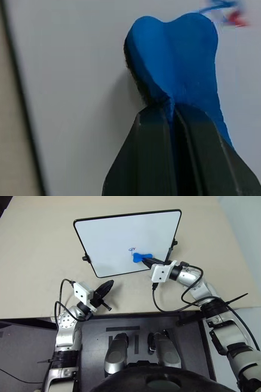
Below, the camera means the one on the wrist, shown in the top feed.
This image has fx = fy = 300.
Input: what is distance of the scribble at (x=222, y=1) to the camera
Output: Close to 0.121 meters.
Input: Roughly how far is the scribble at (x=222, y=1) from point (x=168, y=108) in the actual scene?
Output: Somewhere around 0.056 meters.
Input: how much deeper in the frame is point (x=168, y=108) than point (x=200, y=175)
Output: Looks like 0.032 meters.
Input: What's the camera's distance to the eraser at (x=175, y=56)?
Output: I'd estimate 0.114 meters.
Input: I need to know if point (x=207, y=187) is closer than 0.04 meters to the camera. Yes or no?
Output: no
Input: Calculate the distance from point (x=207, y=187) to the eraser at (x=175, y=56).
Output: Roughly 0.062 meters in a straight line.
